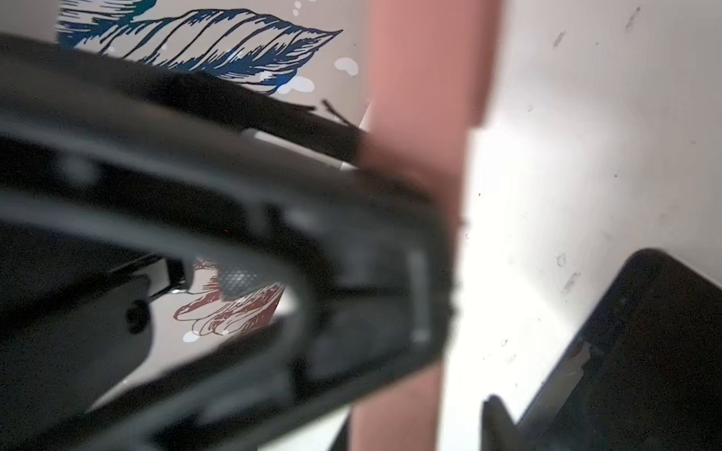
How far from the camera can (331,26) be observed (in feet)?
1.332

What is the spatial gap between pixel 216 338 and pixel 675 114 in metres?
0.572

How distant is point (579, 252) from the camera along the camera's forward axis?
0.152 m

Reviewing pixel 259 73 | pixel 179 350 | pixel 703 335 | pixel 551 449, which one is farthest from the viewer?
pixel 179 350

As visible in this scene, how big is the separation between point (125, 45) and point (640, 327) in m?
0.446

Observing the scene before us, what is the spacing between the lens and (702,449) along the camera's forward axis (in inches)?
3.85

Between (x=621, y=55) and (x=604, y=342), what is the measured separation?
0.398 feet

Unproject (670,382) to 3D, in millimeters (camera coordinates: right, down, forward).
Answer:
(100, 47, 107)

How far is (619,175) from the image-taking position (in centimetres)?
14.2

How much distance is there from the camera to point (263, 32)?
15.58 inches

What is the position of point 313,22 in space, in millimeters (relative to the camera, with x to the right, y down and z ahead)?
(-47, -203, 401)

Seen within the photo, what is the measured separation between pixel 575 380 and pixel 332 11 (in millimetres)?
394

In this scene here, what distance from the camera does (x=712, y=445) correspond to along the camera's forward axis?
96 mm

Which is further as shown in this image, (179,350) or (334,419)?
(179,350)

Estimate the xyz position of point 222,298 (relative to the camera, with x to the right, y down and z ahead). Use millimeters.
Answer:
(-174, 88, 540)

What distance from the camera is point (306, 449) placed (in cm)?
33.2

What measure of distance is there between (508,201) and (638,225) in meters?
0.069

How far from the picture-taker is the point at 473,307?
0.201 meters

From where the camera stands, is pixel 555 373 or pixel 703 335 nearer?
pixel 703 335

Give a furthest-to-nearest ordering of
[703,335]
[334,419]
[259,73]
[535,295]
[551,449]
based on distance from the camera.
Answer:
[259,73] → [334,419] → [535,295] → [551,449] → [703,335]

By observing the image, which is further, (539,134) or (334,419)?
(334,419)

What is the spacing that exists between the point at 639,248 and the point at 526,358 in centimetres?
6.8

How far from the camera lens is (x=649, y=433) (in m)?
0.111
